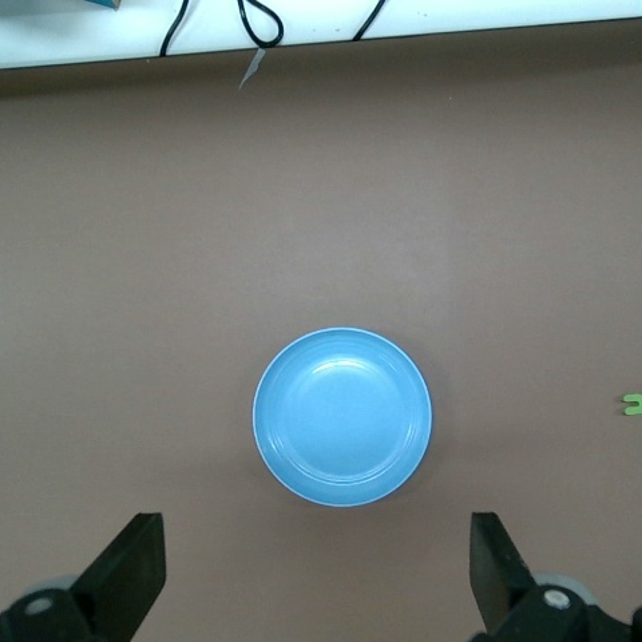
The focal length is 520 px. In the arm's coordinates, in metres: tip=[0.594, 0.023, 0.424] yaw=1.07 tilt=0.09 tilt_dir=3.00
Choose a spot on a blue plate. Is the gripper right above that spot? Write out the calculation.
Blue plate: at (343, 401)
Spot straight below the gripper: (355, 380)
Error right in the image ≈ -0.014 m
Error up in the image ≈ -0.024 m
Image right, in the arm's axes = (cos(yaw), sin(yaw)) = (cos(1.07), sin(1.07)) = (0.480, 0.877)
Image up, in the arm's axes = (-sin(yaw), cos(yaw)) = (-0.877, 0.480)
Move = error right × image right + error up × image up = -0.014 × (0.480, 0.877) + (-0.024) × (-0.877, 0.480) = (0.014, -0.024) m
Target = tip + move = (0.594, 0.023) + (0.014, -0.024) = (0.608, -0.001) m
Length of the move = √(0.014² + (-0.024)²) = 0.028 m
Lined up (within 0.02 m)? 0.028 ≥ 0.02, so no
